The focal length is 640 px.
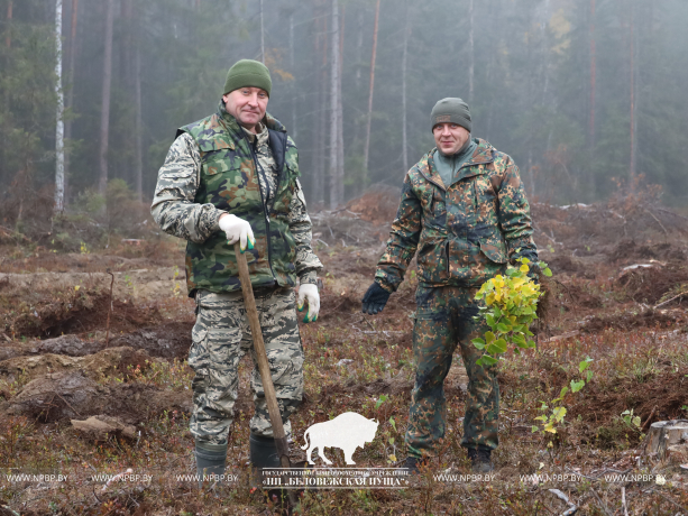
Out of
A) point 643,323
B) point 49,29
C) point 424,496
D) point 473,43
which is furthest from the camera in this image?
point 473,43

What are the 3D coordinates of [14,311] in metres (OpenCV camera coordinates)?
(-5.10, 0.82, 9.87)

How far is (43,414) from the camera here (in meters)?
5.41

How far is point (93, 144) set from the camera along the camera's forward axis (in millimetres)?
33052

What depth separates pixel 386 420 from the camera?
5.25 metres

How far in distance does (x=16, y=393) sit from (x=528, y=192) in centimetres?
3357

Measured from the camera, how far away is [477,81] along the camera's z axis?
42149 millimetres

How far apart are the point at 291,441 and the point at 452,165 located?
6.97 feet

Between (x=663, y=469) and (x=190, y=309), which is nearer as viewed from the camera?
(x=663, y=469)

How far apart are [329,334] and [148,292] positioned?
5.01m

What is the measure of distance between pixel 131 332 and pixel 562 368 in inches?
218

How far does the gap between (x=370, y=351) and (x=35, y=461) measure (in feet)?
14.2

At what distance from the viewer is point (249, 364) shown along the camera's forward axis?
7.56 metres

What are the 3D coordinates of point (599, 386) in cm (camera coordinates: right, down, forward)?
(215, 108, 544)

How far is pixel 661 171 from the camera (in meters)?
34.8

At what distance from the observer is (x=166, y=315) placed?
10440mm

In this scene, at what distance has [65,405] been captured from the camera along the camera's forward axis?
5.58m

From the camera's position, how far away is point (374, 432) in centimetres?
428

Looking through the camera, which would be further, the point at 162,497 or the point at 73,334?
the point at 73,334

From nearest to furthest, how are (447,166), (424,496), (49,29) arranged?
(424,496) < (447,166) < (49,29)

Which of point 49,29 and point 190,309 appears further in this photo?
point 49,29

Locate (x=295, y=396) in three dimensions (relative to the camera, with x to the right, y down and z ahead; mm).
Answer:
(-286, 820, 3803)

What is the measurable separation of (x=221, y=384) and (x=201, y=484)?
594 millimetres
